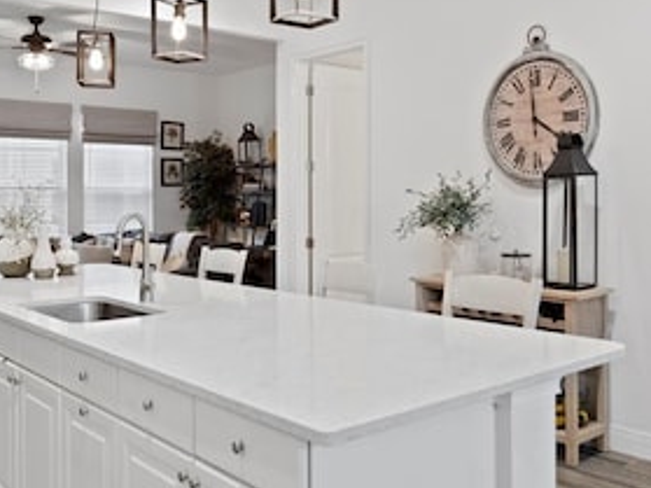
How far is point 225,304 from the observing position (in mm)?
3111

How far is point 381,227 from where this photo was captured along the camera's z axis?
4.94 m

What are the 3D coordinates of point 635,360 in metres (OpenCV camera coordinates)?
(1.52, 0.57, 3.67)

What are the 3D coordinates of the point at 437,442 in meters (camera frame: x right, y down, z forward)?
(0.26, 0.44, 1.73)

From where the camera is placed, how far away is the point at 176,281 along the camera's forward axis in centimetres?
392

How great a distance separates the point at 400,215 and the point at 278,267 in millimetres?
1370

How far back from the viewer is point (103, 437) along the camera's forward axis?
2.26 meters

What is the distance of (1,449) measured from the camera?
3040 mm

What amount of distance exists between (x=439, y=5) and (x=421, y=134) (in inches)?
31.0

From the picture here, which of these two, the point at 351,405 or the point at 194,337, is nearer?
the point at 351,405

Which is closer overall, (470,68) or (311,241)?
(470,68)

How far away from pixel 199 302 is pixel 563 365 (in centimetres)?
165

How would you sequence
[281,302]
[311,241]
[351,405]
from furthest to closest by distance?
[311,241]
[281,302]
[351,405]

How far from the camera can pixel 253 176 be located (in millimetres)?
8574

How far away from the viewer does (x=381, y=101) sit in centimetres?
491

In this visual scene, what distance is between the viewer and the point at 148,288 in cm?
330

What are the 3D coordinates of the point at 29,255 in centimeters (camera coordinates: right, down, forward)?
(-154, 5, 407)

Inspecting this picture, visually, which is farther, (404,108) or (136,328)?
(404,108)

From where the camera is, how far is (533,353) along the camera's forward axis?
2074 millimetres

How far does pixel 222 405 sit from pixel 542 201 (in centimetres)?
268

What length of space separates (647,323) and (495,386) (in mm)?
2177

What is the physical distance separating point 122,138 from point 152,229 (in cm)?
110

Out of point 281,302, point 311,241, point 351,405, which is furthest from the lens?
point 311,241
